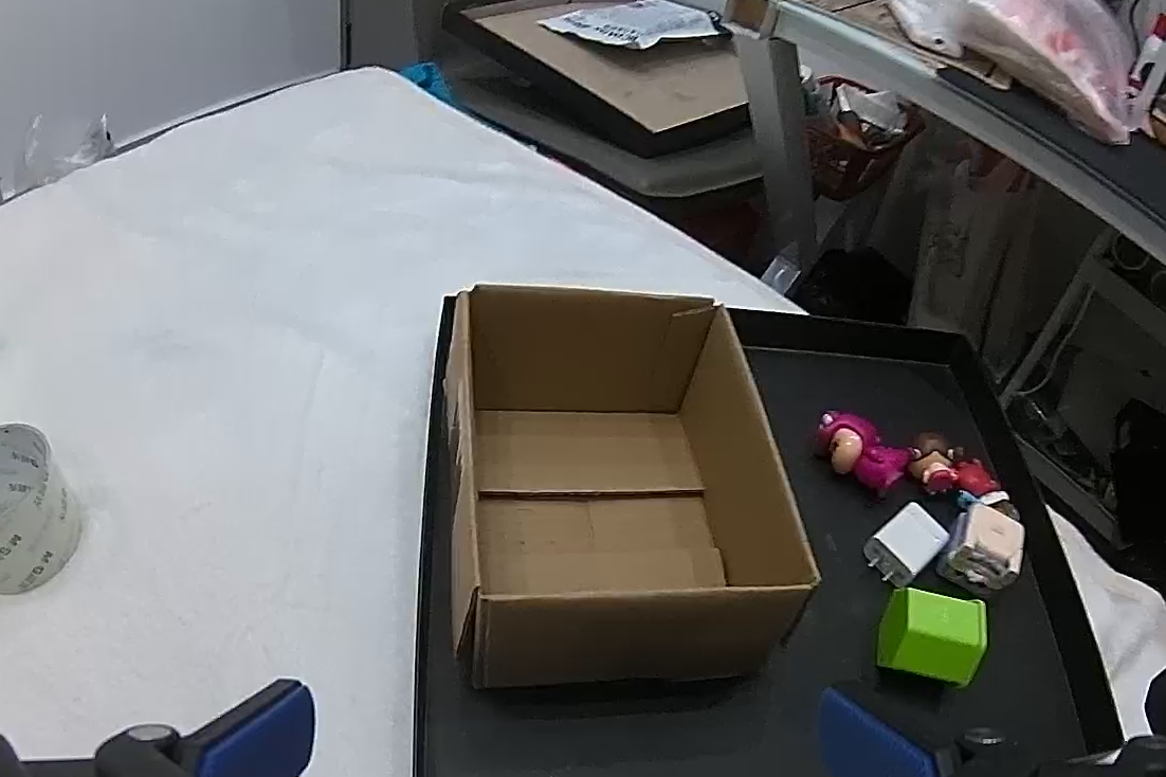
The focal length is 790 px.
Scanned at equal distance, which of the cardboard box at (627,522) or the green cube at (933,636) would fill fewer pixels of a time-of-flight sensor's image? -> The green cube
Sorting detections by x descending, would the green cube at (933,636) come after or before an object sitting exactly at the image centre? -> Before
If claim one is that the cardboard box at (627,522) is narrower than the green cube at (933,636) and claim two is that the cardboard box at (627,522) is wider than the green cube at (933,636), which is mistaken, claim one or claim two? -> Claim one
